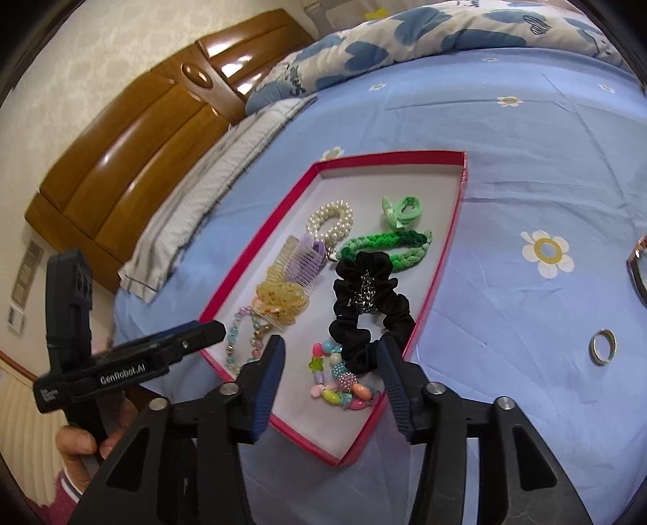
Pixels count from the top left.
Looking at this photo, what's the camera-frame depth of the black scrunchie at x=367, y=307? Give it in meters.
0.180 m
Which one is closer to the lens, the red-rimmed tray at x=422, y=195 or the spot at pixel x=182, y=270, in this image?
the red-rimmed tray at x=422, y=195
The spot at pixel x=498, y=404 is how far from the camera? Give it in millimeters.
62 mm
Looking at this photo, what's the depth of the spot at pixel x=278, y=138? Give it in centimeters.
58.4 cm
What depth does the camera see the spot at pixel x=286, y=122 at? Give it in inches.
24.3 in
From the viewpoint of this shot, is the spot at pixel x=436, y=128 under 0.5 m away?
yes
